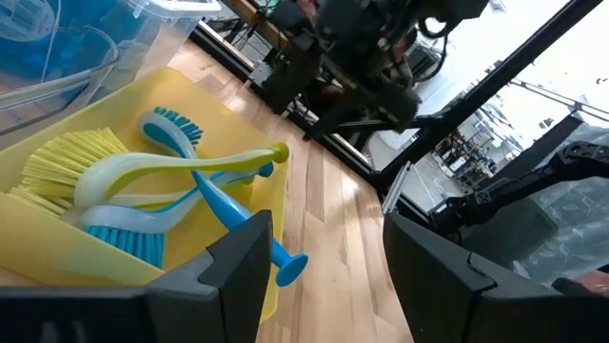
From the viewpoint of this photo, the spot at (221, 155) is 16.5 inches away.
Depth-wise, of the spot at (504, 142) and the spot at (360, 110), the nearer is the spot at (360, 110).
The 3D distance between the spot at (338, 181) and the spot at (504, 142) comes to 145.8 inches.
